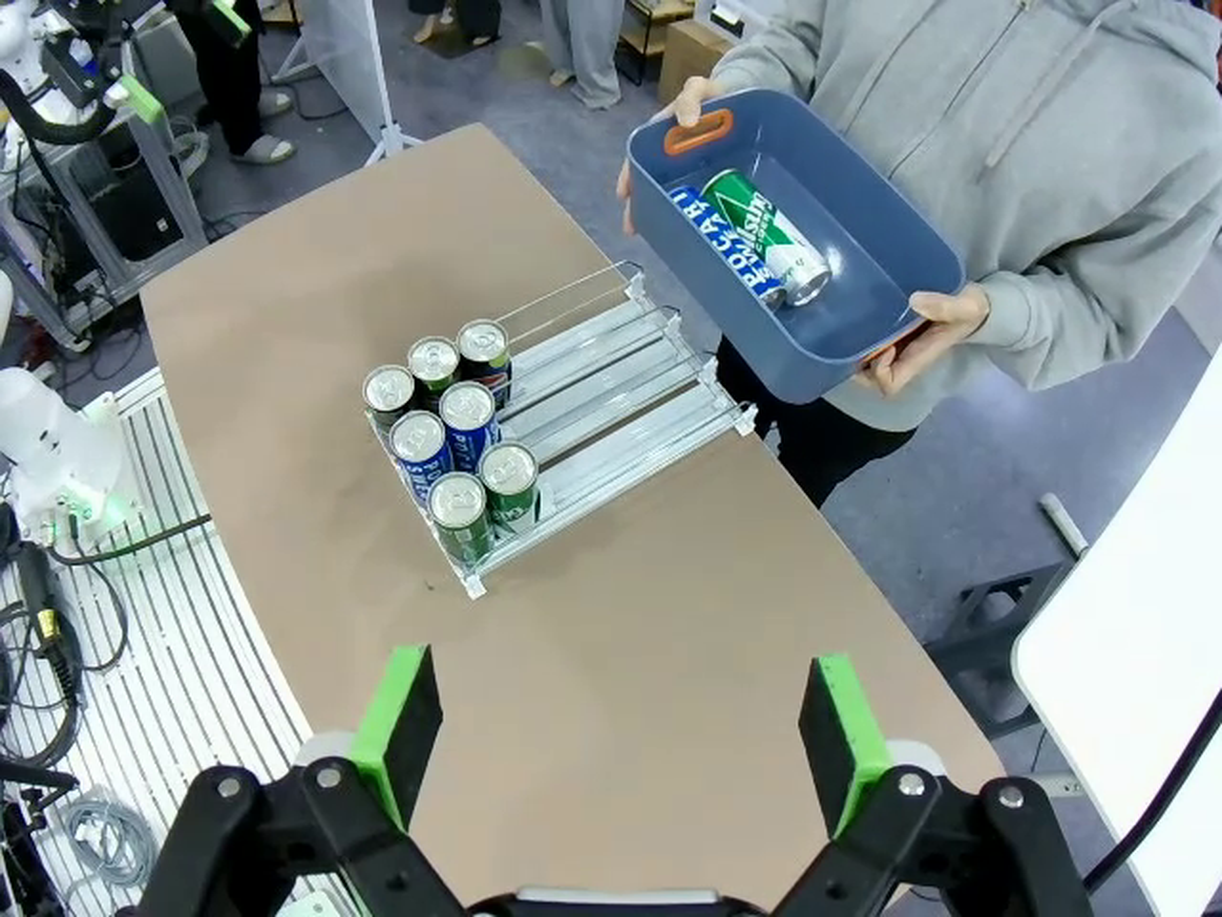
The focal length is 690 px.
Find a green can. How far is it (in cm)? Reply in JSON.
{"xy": [455, 495], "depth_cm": 59.0}
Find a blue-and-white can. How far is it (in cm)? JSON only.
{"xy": [468, 405], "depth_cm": 62.6}
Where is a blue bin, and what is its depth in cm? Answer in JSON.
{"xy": [881, 247], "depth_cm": 60.7}
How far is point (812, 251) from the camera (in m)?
0.607
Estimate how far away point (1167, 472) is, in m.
0.857
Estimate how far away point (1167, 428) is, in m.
2.009
